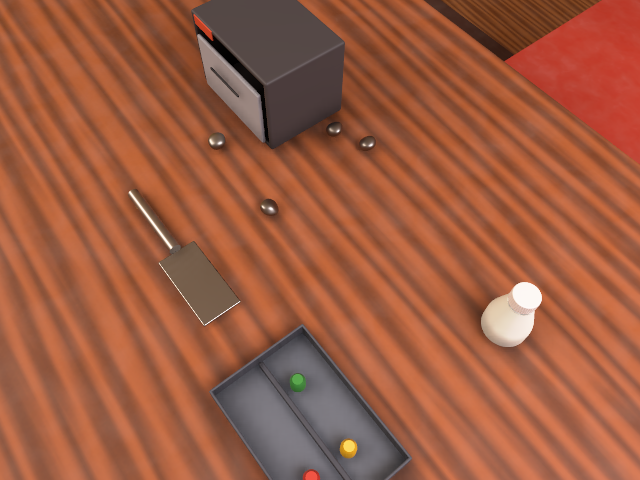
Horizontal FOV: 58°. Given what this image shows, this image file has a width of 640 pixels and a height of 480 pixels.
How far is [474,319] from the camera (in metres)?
0.702

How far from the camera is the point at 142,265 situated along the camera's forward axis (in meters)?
0.734

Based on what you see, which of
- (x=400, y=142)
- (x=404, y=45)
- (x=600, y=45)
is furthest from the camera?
(x=600, y=45)

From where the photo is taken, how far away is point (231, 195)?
2.592 feet

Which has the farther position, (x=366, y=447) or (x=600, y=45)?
(x=600, y=45)

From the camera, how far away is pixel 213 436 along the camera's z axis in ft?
2.065

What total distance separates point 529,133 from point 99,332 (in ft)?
2.147

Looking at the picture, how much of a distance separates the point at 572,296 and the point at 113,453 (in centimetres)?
57.0

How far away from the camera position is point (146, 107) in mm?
869

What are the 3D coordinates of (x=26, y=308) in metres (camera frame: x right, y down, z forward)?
(-0.358, 0.084, 0.703)

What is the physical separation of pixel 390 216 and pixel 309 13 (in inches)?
11.75

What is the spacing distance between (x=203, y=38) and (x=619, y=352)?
0.674 meters

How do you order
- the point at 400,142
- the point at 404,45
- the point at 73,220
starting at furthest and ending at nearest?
1. the point at 404,45
2. the point at 400,142
3. the point at 73,220

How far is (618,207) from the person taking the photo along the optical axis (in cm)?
78.7

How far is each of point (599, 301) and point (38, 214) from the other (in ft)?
2.413

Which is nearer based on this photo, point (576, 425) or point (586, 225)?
point (576, 425)

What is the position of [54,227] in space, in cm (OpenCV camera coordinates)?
(-35.1, -1.7, 76.1)

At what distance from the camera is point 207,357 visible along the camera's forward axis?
674 millimetres

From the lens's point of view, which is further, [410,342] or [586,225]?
[586,225]

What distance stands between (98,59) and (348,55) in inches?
15.76

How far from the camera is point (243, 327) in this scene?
2.275 feet

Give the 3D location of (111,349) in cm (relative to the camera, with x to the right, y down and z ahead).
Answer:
(-24.6, 12.9, 67.8)

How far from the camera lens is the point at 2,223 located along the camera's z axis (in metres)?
0.763
